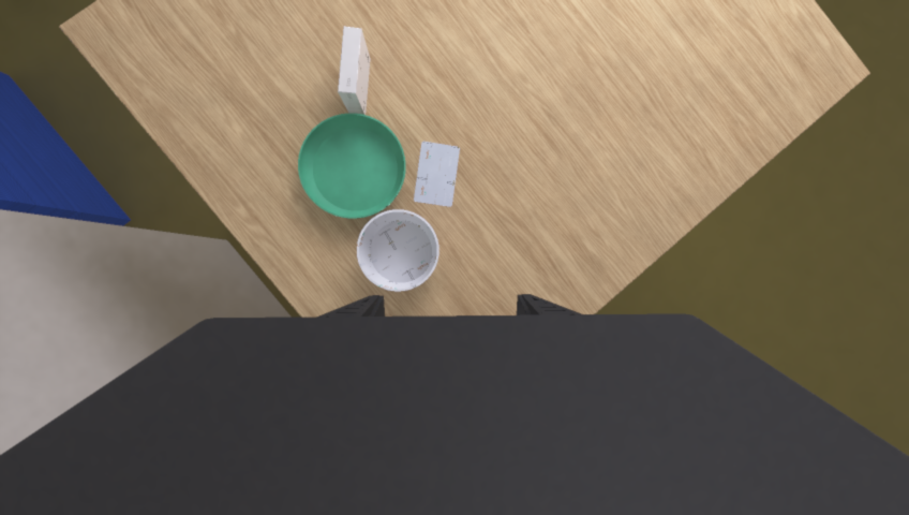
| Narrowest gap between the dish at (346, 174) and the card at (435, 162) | 2cm |
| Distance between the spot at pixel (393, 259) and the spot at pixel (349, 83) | 22cm |
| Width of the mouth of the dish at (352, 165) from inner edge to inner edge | 13cm |
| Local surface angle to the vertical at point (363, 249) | 8° |
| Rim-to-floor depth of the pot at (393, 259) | 5cm |
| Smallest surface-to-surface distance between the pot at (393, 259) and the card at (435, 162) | 3cm |
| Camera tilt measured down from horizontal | 86° |
